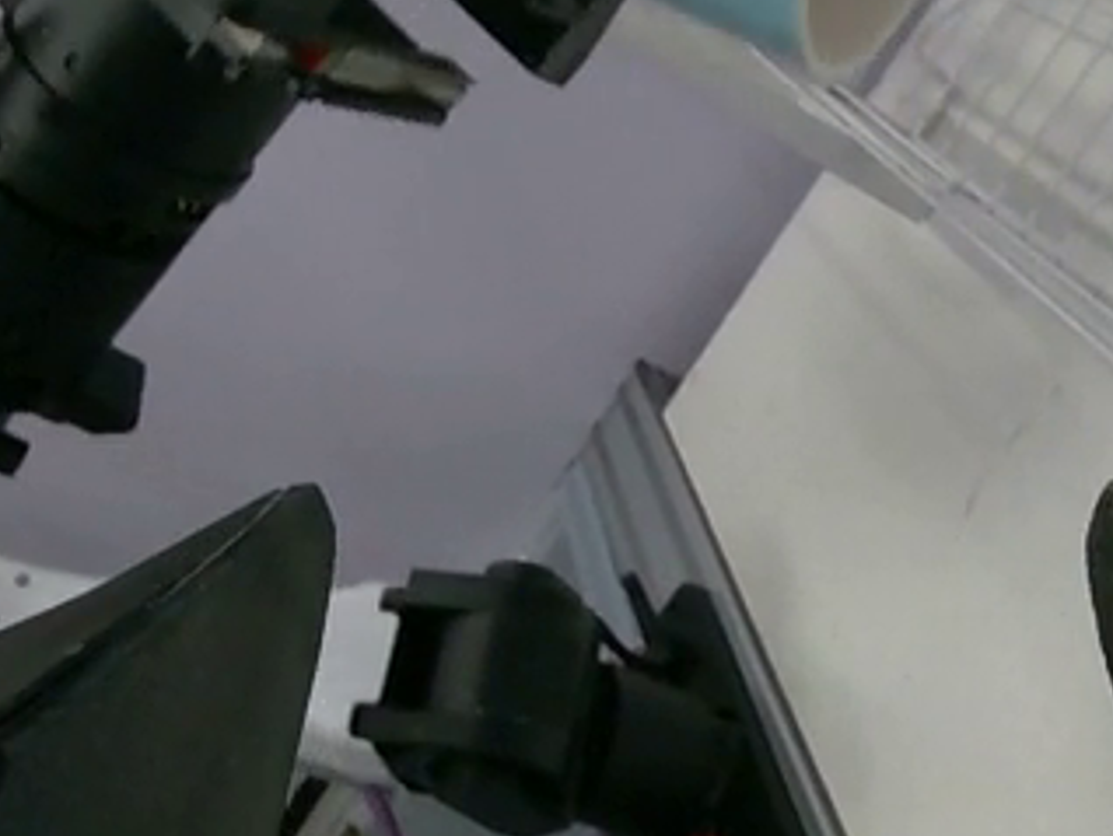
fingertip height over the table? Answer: I'd estimate 25.5 centimetres.
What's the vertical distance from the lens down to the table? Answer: It's 32.4 centimetres up.
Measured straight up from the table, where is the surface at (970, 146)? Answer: It's 0.0 centimetres up.
